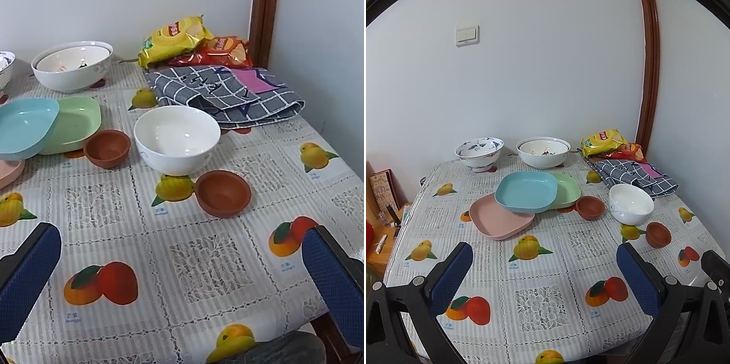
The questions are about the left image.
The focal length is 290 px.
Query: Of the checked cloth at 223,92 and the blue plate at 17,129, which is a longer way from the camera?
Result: The checked cloth.
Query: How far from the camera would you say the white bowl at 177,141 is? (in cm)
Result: Roughly 44 centimeters.
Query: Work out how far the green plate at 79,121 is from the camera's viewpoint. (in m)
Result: Roughly 0.50 meters.
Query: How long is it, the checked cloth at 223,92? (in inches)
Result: Roughly 11 inches.
